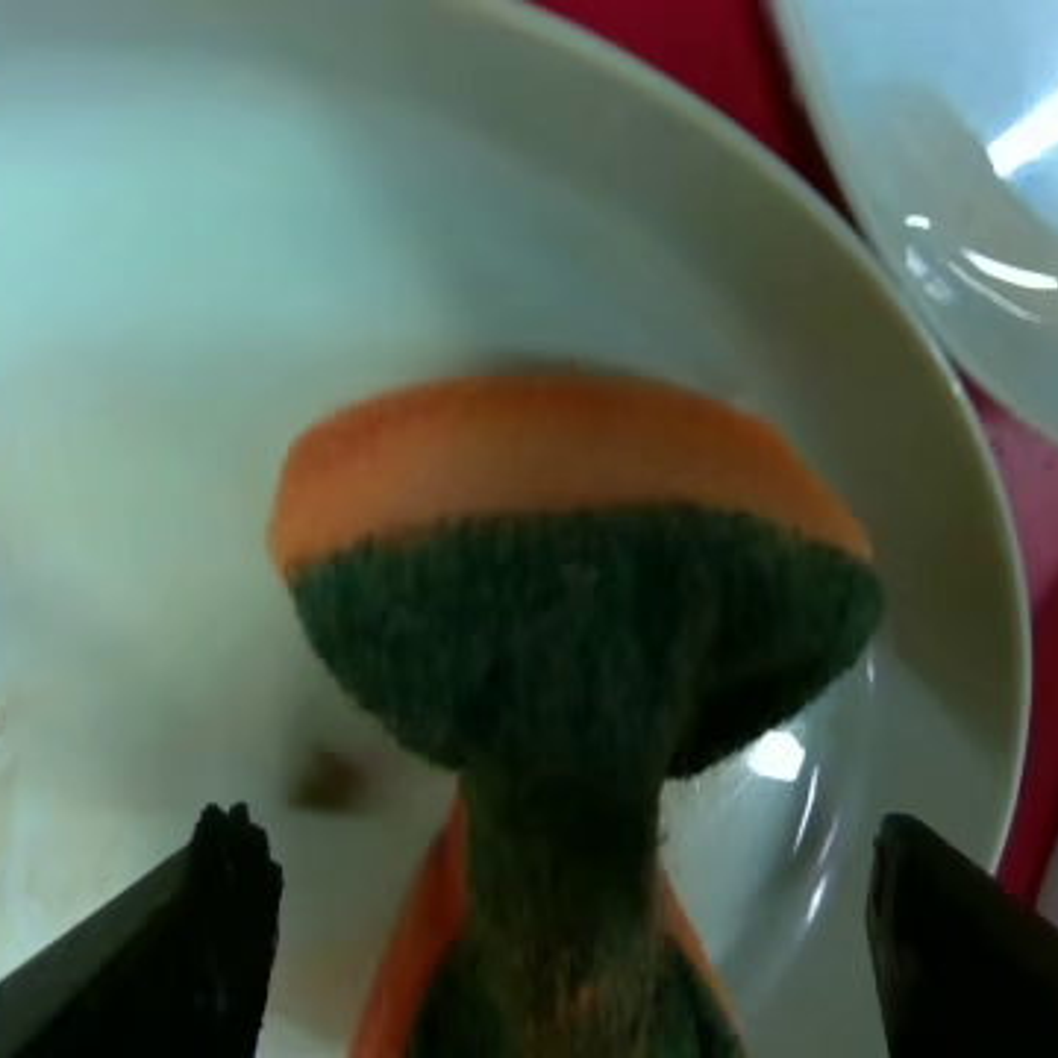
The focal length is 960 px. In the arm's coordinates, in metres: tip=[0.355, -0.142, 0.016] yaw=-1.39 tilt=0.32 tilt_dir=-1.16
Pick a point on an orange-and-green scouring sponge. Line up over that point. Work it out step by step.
Orange-and-green scouring sponge: pixel (574, 556)
Where the gripper would land: (562, 869)
Offset right in the picture ~ -0.002 m
Offset up in the picture ~ 0.037 m
Picture right, in the arm's axes = (cos(yaw), sin(yaw)) = (cos(-1.39), sin(-1.39)) = (0.180, -0.984)
Picture up, in the arm's axes = (-sin(yaw), cos(yaw)) = (0.984, 0.180)
Move = offset right * picture right + offset up * picture up = -0.002 * (0.180, -0.984) + 0.037 * (0.984, 0.180) = (0.036, 0.009) m
Goal = tip + move = (0.355, -0.142) + (0.036, 0.009) = (0.391, -0.133) m
Length of the move = sqrt(0.036**2 + 0.009**2) = 0.037 m
Lined up already (within 0.02 m)? 0.037 >= 0.02, so no
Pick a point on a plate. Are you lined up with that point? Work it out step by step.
Plate: pixel (51, 236)
Where the gripper would land: (562, 869)
Offset right in the picture ~ -0.040 m
Offset up in the picture ~ 0.059 m
Picture right, in the arm's axes = (cos(yaw), sin(yaw)) = (cos(-1.39), sin(-1.39)) = (0.180, -0.984)
Picture up, in the arm's axes = (-sin(yaw), cos(yaw)) = (0.984, 0.180)
Move = offset right * picture right + offset up * picture up = -0.040 * (0.180, -0.984) + 0.059 * (0.984, 0.180) = (0.051, 0.050) m
Goal = tip + move = (0.355, -0.142) + (0.051, 0.050) = (0.406, -0.092) m
Length of the move = sqrt(0.051**2 + 0.050**2) = 0.071 m
Lined up (within 0.02 m)? 0.071 >= 0.02, so no
